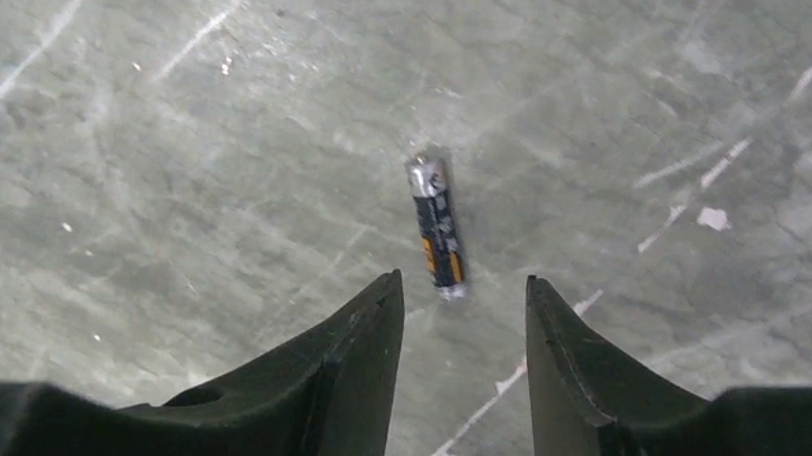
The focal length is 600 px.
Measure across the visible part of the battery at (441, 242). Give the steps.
Physical size ≈ 4.5 cm
Opposite edges: (422, 153), (453, 299)
Size in the image = √((453 − 422)² + (299 − 153)²) = 149 px
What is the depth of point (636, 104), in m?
0.15
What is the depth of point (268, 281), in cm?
19.6
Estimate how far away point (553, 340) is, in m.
0.10
